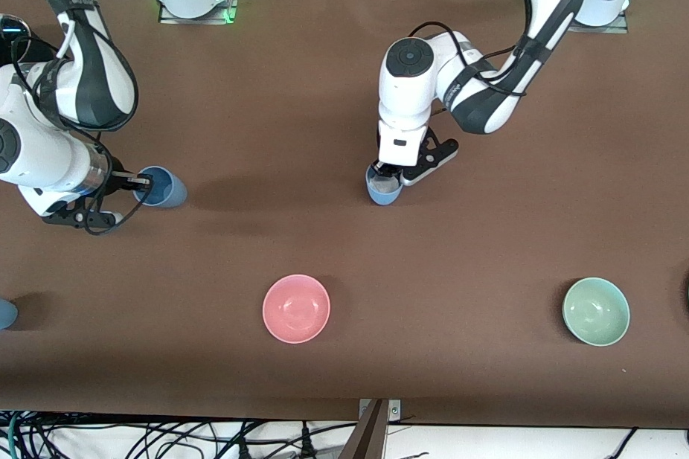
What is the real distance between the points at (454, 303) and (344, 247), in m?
0.266
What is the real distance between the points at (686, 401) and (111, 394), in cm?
114.5
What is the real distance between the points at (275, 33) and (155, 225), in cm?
55.5
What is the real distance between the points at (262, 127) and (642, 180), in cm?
89.4
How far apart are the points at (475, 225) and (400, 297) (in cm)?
23.1
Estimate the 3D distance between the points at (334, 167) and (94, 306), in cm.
58.4
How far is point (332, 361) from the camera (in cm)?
98.9
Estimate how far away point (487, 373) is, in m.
0.983
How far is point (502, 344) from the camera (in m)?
1.000
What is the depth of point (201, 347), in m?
0.995
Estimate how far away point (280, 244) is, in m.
1.067
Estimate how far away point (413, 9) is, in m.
1.249
